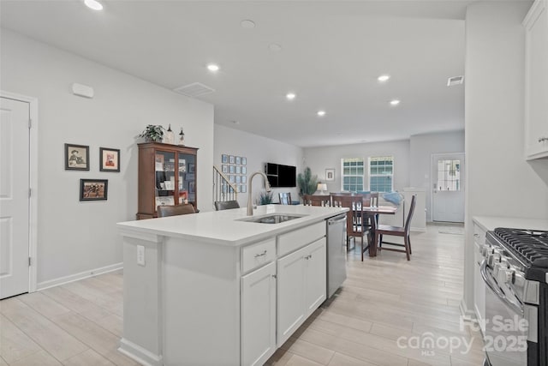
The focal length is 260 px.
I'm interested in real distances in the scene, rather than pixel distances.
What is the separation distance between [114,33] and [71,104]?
1.05 metres

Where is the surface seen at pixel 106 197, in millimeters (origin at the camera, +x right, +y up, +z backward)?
(-2169, -189, -3414)

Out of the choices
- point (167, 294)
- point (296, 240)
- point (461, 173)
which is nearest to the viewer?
point (167, 294)

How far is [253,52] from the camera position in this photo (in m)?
3.05

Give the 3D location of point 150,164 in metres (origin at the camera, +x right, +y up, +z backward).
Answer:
(-1.71, 0.26, -3.64)

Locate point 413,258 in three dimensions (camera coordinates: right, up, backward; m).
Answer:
(2.17, -1.17, -4.11)

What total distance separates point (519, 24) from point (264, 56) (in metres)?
2.32

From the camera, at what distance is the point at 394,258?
13.5ft

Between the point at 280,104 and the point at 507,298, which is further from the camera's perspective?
the point at 280,104

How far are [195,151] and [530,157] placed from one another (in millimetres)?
3951

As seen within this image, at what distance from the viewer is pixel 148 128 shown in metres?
3.74

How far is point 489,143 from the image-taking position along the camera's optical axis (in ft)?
7.09

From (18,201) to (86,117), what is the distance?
1.15m

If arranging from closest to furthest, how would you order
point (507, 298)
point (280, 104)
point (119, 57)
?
point (507, 298) → point (119, 57) → point (280, 104)

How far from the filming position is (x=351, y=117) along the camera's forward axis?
588 cm

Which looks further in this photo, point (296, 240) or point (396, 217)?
point (396, 217)

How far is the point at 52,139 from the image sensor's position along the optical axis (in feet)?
9.61

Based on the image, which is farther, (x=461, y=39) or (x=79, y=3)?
(x=461, y=39)

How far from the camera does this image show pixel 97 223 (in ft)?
10.9

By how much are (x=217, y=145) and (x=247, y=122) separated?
3.16ft

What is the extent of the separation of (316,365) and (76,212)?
3109 mm

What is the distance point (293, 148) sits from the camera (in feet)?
33.1

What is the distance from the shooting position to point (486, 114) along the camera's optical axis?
2.17 m
